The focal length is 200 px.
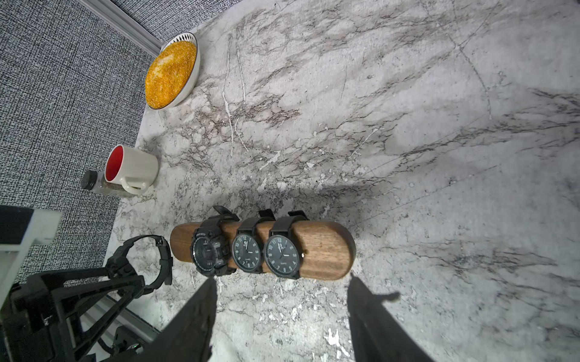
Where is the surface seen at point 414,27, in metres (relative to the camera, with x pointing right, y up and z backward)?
(0.184, 0.192, -0.281)

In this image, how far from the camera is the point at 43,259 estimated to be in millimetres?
515

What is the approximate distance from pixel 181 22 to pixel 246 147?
519 mm

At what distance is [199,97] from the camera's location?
0.506 meters

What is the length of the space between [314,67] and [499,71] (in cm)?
23.5

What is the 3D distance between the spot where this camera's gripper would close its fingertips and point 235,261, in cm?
15.0

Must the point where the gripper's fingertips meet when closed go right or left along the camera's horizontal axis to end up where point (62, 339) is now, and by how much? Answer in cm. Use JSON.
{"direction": "left", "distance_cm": 19.5}

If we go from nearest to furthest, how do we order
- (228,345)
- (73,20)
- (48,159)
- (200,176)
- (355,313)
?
(355,313) < (228,345) < (200,176) < (48,159) < (73,20)

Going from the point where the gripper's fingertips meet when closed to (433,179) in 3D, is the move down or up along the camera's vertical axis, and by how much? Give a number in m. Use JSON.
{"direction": "up", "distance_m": 0.046}

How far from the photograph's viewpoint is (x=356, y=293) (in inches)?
3.35

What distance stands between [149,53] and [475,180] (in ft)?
3.118

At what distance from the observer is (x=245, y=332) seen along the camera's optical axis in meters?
0.299

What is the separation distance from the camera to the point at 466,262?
0.657 ft

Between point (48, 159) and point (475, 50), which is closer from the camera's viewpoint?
point (475, 50)

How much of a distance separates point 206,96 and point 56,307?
42.3 cm

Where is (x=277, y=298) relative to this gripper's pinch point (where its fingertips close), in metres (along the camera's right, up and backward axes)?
(-0.008, -0.112, -0.192)

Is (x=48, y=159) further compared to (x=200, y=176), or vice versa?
(x=48, y=159)

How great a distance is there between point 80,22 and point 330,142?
0.782m

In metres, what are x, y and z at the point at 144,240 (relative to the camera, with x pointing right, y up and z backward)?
(-0.329, -0.145, -0.484)

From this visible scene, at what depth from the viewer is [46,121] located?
0.517m

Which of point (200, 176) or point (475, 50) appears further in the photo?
point (200, 176)

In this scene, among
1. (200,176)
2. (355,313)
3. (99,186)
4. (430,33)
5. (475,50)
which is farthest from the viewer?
(99,186)

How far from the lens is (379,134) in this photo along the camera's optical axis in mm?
271

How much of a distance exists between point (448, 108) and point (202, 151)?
42.9 centimetres

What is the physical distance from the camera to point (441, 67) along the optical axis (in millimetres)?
253

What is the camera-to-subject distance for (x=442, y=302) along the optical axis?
0.203m

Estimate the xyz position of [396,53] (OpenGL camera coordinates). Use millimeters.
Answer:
(161, 161, -285)
